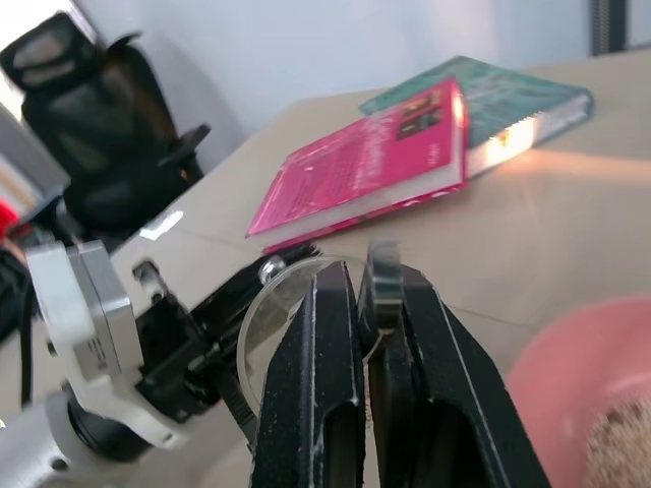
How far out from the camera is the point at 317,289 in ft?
0.256

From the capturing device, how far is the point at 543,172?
0.356m

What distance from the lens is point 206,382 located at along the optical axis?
7.65 inches

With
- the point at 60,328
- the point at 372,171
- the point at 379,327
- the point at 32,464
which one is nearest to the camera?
the point at 379,327

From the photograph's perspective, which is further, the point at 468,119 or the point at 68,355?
the point at 468,119

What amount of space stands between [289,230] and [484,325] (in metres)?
0.221

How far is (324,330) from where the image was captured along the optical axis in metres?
0.067

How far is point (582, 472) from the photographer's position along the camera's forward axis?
18.1 centimetres

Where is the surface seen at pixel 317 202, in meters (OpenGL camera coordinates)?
(-0.005, 0.042, -0.400)

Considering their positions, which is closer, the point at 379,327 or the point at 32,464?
the point at 379,327

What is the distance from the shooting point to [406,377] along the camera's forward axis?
0.206 ft

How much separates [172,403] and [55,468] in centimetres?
6.4

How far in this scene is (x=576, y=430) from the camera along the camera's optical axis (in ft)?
0.632

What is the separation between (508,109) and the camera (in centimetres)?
40.0

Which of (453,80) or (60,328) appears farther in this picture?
(453,80)

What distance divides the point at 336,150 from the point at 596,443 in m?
0.358

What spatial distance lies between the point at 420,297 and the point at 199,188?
0.699 metres

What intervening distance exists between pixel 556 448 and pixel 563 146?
0.287 meters

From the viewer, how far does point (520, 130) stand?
0.370 m

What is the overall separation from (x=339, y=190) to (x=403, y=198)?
0.067m

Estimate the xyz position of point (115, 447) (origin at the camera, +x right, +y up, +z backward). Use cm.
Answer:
(-10.5, -10.3, -19.9)

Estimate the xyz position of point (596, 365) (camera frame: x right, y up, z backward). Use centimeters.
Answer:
(13.8, -6.1, -20.0)

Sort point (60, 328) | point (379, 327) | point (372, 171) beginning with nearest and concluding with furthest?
1. point (379, 327)
2. point (60, 328)
3. point (372, 171)
